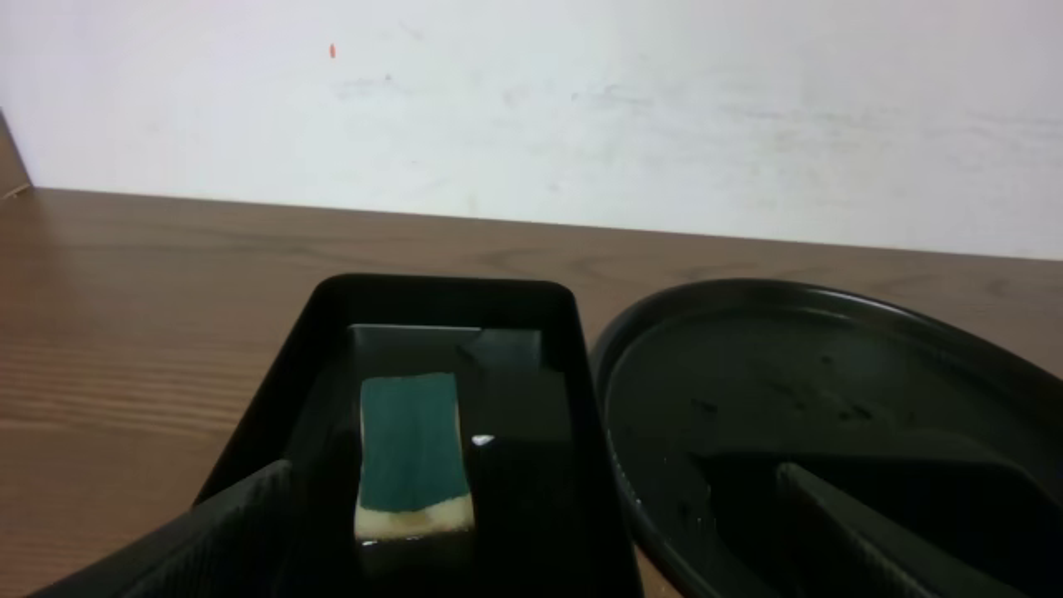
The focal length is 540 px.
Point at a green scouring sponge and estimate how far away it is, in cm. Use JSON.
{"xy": [416, 499], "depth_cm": 25.3}
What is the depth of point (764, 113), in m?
0.547
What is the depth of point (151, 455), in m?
0.296
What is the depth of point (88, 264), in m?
0.463
